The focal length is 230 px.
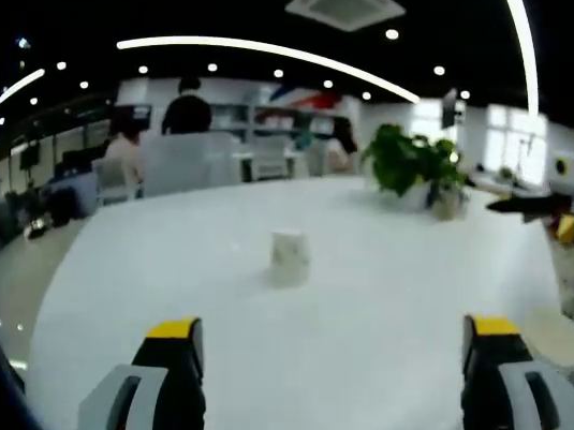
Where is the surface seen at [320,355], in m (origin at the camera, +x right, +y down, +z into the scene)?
(0.030, 0.149, 0.208)

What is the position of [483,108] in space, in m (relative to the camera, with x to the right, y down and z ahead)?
(4.467, -2.638, 3.457)

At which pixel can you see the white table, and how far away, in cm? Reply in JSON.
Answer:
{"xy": [172, 270], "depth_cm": 36.1}

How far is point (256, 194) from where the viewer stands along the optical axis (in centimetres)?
87.7

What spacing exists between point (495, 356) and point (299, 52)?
419.0cm

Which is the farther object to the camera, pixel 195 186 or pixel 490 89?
pixel 490 89

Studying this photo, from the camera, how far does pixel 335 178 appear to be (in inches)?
50.40

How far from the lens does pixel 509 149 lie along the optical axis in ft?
10.209

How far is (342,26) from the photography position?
79.55 inches

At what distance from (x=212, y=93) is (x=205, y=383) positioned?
5.409m

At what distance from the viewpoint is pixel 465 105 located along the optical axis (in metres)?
3.852

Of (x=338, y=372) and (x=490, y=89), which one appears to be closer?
(x=338, y=372)

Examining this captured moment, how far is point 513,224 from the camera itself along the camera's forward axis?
599 mm

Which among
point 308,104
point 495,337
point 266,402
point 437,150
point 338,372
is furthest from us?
point 308,104

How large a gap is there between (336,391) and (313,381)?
0.081ft

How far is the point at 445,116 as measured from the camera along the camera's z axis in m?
1.696

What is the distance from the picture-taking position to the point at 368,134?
21.592 ft

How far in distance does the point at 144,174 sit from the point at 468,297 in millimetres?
1143

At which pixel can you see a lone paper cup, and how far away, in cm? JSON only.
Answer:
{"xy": [290, 257], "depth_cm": 32.0}
